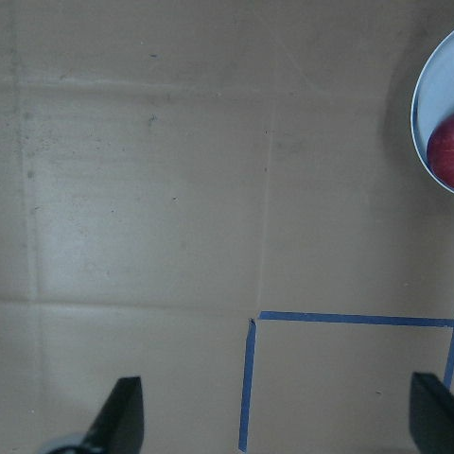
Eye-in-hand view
Q: remaining end effector advance to the plate seen at 445,90, in inches?
A: Still 11.4 inches.
Q: Find the left/right offset of the plate seen at 445,90 relative to the tips of the gripper. I need it in inches.
A: From here, 7.3 inches right.
